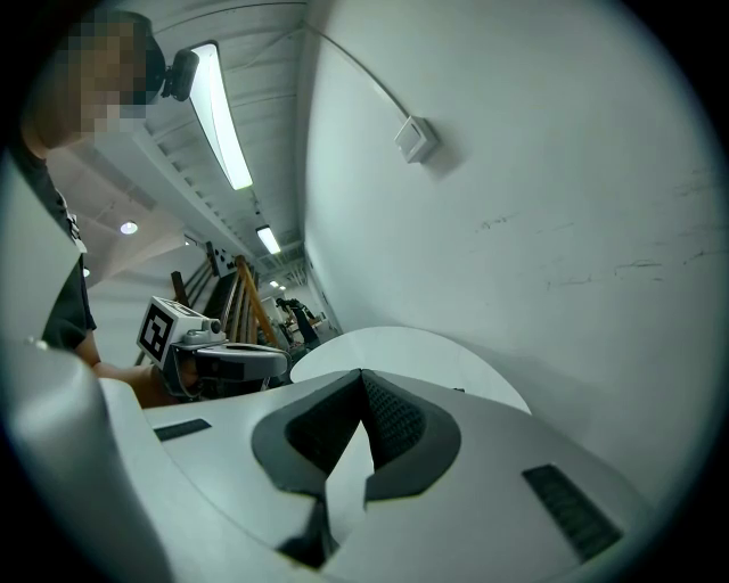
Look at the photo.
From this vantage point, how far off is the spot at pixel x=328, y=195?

112.1 centimetres

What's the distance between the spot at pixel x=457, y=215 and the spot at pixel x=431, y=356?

43.2 centimetres

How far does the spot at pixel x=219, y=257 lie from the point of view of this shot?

453.5 centimetres

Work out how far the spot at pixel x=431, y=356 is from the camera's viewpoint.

52.4 centimetres

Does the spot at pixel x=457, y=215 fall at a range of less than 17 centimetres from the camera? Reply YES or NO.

NO

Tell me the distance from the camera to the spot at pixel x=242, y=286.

242.8 centimetres

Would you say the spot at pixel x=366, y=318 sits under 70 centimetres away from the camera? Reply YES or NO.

NO

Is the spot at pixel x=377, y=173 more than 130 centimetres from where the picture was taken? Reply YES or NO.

NO

